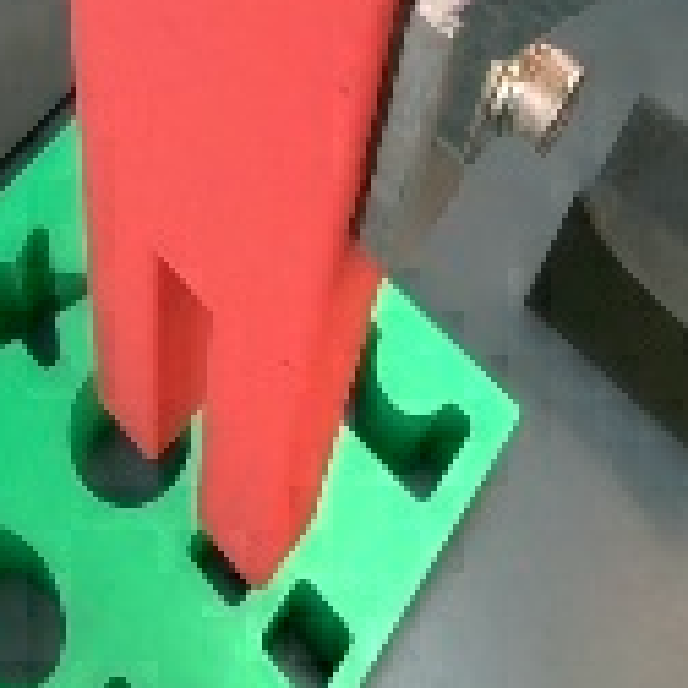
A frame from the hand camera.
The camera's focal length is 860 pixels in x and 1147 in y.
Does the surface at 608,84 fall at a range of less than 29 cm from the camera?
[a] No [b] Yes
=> a
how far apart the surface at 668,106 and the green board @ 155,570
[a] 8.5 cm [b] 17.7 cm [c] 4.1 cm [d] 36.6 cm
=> d
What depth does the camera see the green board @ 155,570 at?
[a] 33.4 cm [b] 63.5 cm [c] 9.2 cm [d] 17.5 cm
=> a
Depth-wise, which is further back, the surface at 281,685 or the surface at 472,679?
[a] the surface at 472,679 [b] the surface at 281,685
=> a
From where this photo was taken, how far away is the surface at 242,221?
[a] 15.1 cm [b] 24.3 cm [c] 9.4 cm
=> a
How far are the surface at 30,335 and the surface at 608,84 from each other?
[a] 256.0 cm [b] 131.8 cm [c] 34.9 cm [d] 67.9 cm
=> c
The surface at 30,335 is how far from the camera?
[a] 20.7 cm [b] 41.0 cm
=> b
